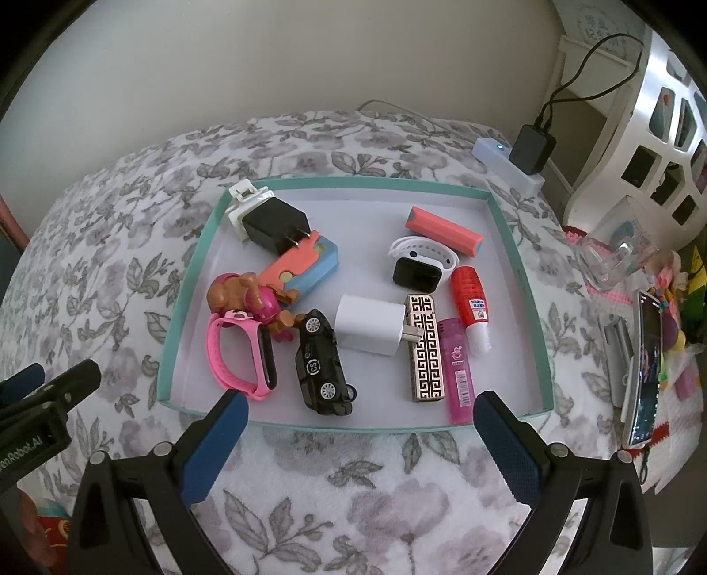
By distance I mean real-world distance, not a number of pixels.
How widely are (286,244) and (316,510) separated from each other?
210 millimetres

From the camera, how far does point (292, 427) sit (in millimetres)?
160

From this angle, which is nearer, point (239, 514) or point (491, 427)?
point (491, 427)

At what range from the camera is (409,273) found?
21.3 cm

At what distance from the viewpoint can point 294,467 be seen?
0.542ft

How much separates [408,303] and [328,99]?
0.47 metres

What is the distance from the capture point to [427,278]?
0.692ft

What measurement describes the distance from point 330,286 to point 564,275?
0.26 meters

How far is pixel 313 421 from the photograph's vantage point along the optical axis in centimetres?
18.0

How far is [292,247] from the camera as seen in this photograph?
0.744ft

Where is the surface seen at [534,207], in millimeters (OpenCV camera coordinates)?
(244, -144, 299)

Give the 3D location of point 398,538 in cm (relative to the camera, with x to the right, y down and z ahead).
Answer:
(2.8, 15.9, 14.0)

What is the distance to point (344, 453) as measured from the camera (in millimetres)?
171

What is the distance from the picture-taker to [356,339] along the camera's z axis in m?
0.18

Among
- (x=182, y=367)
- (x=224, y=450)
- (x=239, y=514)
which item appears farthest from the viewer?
(x=182, y=367)

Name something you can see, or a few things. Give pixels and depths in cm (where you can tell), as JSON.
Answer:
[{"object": "pink lighter", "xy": [459, 376], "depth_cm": 18.5}, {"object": "flowery bed", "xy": [353, 486], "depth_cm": 16.0}, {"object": "teal tray", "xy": [185, 283], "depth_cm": 19.9}, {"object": "pink watch band", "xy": [241, 354]}, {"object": "black toy car", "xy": [322, 362], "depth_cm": 16.8}, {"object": "patterned lighter", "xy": [423, 349], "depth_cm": 18.9}]

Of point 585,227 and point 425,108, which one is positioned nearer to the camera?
point 585,227

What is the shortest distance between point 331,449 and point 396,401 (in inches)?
2.27
